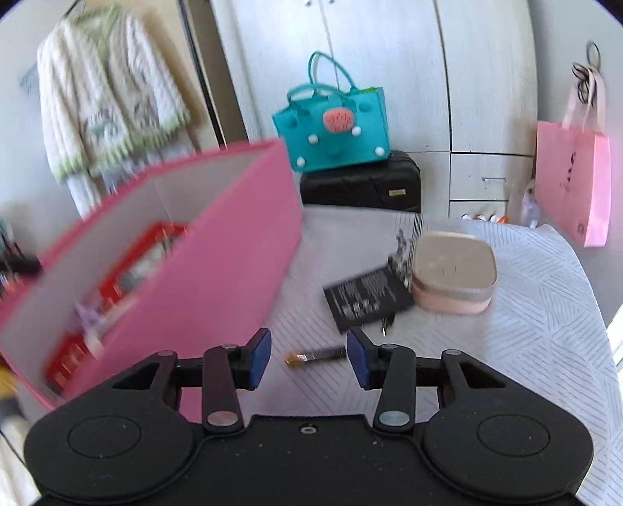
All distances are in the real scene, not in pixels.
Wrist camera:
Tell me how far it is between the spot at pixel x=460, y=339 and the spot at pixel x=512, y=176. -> ~1.010 meters
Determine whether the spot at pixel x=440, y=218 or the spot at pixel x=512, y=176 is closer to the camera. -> The spot at pixel x=440, y=218
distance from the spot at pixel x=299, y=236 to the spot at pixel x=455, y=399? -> ~0.265 meters
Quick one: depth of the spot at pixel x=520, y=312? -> ~0.188 meters
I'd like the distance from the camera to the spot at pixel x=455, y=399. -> ~0.061 meters
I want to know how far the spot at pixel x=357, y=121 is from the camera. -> ~0.705 meters
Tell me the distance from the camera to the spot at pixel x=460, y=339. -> ~0.187 meters
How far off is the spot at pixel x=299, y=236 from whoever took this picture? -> ~0.312 meters
